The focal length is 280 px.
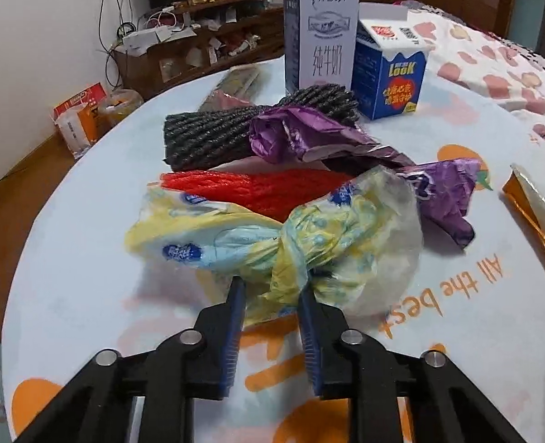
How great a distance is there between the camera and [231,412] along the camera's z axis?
0.10 meters

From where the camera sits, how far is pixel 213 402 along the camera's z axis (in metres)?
0.11

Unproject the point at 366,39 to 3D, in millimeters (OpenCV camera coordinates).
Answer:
(83, -159, 198)

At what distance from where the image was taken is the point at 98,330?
0.409 ft

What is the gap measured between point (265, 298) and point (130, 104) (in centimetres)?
153.5

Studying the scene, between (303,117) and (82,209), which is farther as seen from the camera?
(82,209)

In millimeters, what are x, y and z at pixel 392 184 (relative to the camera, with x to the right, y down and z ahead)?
(55, -17, 120)

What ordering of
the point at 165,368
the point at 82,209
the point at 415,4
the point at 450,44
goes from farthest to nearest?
the point at 415,4 > the point at 450,44 > the point at 82,209 > the point at 165,368

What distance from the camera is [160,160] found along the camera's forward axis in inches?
8.32

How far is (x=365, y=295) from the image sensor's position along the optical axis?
4.46 inches

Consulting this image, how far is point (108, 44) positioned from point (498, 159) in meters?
2.07

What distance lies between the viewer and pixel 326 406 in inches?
4.19

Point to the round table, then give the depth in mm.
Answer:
(88, 245), 160 mm

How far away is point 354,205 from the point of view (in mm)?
120

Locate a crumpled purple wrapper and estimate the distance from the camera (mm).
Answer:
(314,141), 129 mm

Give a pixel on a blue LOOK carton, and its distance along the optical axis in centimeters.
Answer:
(389,68), 21.0 centimeters

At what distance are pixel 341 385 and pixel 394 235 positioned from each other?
2.74 inches

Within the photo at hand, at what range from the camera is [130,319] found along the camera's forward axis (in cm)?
13.2

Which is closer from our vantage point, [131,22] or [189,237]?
[189,237]

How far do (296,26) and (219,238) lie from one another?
0.18 meters

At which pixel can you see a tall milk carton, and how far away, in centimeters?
(322, 36), 19.1 centimeters
